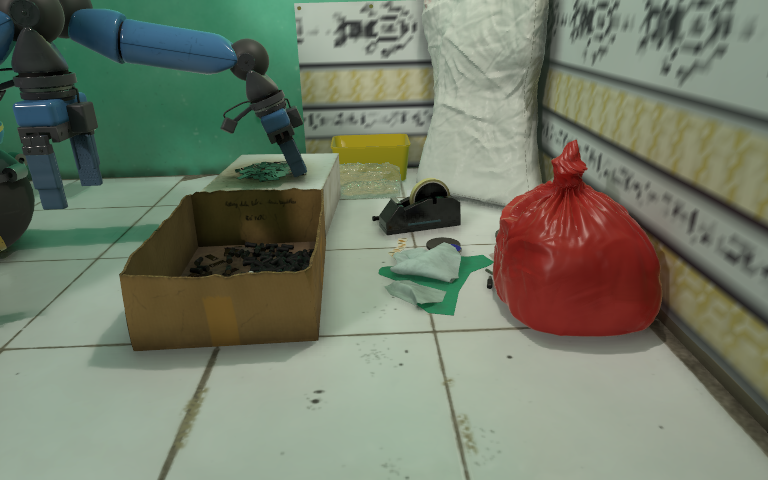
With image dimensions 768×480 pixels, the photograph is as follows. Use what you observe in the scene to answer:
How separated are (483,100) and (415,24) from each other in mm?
326

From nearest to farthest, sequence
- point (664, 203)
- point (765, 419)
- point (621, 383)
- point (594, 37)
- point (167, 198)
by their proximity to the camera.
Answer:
point (765, 419), point (621, 383), point (664, 203), point (594, 37), point (167, 198)

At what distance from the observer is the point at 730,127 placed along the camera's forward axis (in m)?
0.614

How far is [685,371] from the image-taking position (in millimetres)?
672

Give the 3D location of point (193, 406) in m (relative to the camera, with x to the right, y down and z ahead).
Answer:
(-0.221, 0.193, 0.635)

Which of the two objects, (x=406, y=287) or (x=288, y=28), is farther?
(x=288, y=28)

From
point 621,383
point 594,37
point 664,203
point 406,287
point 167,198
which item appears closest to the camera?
point 621,383

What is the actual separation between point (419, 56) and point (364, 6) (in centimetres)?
18.9

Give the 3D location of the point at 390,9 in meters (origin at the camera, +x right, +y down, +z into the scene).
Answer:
(0.017, -0.592, 1.403)

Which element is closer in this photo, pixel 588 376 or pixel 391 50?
pixel 588 376

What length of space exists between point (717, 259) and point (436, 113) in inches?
31.94

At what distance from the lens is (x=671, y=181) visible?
73.8 centimetres

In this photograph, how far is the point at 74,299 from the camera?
34.75 inches

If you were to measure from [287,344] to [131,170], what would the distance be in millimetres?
1040

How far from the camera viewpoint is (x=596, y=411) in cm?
61.0

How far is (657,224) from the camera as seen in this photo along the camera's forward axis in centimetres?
77.8

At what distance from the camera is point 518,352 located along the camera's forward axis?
718 millimetres

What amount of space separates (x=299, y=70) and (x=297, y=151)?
476 mm

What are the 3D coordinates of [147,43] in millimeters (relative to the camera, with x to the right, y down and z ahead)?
(-410, -341, 947)

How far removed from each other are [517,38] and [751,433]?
2.824 ft

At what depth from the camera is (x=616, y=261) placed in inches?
27.71

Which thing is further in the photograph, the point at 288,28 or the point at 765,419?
the point at 288,28

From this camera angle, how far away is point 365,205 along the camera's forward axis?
1.273 m
